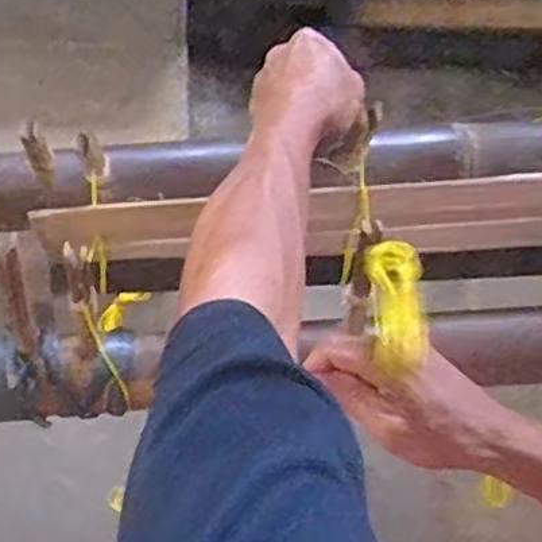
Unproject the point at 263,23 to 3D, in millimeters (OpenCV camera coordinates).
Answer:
(-16, -471, 1640)

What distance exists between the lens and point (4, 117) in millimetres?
1367

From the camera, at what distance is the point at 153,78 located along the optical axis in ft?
4.388

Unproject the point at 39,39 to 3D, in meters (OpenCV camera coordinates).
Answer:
(-0.354, -0.353, 1.284)

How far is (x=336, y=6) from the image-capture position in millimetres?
1683

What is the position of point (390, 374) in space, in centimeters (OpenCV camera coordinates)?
(6.2, 5.4, 43.8)

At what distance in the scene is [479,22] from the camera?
5.798 ft

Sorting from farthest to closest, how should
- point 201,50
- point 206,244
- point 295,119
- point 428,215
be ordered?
point 201,50, point 428,215, point 295,119, point 206,244

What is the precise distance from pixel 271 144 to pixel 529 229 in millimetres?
215

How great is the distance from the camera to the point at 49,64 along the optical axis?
1313 mm

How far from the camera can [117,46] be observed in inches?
51.24

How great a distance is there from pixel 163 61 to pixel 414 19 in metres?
0.629

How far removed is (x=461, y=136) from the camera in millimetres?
584

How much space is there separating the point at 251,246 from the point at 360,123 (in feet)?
0.520

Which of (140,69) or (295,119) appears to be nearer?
(295,119)

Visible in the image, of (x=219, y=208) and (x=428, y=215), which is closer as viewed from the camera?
(x=219, y=208)

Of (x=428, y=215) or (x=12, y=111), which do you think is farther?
(x=12, y=111)

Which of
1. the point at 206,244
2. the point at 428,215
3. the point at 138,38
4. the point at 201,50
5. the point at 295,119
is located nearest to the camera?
the point at 206,244

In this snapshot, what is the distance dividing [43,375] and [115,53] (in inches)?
36.42

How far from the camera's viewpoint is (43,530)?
4.140 feet

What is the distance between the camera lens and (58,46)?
1295 millimetres

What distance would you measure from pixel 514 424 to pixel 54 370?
0.841 feet

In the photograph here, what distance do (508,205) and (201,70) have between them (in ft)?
3.678
